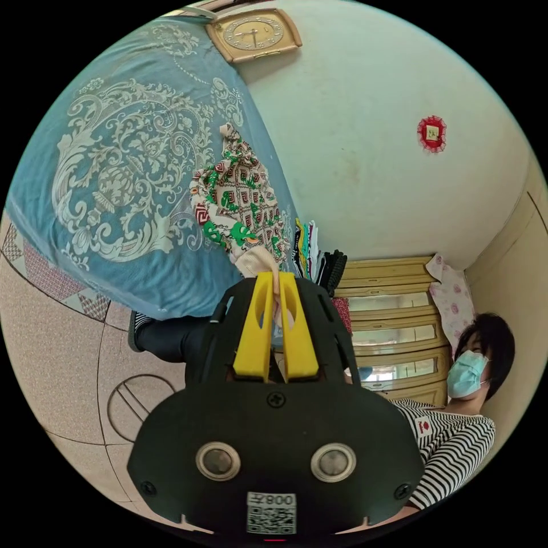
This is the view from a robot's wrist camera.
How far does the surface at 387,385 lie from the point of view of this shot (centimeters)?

141.4 cm

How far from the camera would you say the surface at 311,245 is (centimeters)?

125.9 cm

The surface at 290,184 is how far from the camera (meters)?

1.195 m

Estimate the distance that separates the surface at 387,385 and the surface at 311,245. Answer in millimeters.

1905 mm

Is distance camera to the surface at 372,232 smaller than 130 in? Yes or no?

yes

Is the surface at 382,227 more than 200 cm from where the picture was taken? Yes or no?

no

